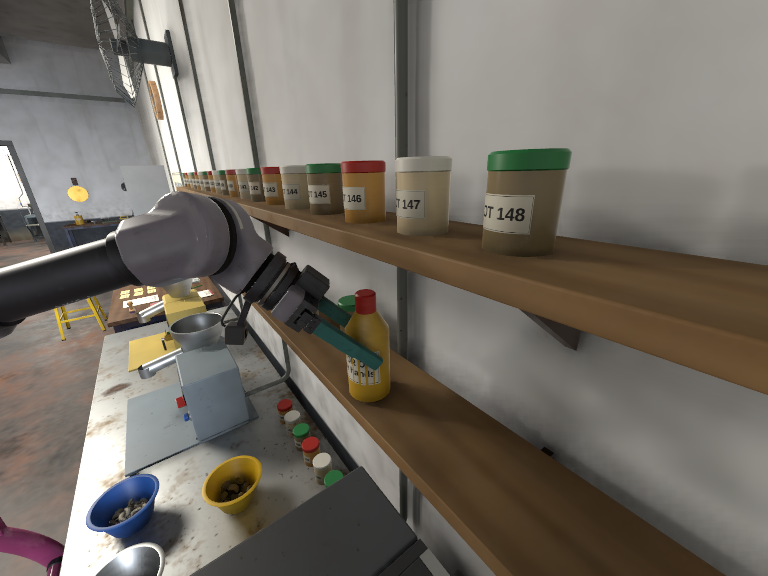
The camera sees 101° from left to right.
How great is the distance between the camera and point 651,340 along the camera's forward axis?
13.8 centimetres

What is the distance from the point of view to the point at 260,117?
89.9 centimetres

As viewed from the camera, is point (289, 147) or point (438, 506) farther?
point (289, 147)

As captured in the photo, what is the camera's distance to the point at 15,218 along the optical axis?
901.1cm

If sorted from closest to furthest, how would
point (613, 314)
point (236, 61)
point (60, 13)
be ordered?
point (613, 314) < point (236, 61) < point (60, 13)

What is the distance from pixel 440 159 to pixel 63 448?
307.2 cm

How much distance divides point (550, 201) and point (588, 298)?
84mm

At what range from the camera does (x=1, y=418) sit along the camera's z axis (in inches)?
93.47

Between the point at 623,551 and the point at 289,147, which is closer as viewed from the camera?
the point at 623,551

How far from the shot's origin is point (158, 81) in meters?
2.39

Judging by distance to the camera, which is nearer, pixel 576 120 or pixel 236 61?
pixel 576 120

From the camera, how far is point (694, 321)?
4.99 inches

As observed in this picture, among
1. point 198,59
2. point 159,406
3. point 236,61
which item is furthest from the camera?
point 198,59

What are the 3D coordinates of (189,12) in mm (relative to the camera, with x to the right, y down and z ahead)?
(-778, -1103, 1263)

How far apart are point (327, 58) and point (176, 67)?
1.75 metres

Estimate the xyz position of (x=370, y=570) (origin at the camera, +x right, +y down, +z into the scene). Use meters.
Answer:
(-0.021, 0.437, 0.488)

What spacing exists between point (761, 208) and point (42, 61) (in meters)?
9.09

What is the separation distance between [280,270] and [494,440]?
1.043 ft

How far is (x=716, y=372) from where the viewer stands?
0.404 feet

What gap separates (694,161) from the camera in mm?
227

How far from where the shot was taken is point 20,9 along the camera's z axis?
14.484 feet

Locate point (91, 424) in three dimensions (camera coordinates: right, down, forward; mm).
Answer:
(-1088, 508, 1174)

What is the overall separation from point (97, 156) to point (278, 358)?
25.260ft
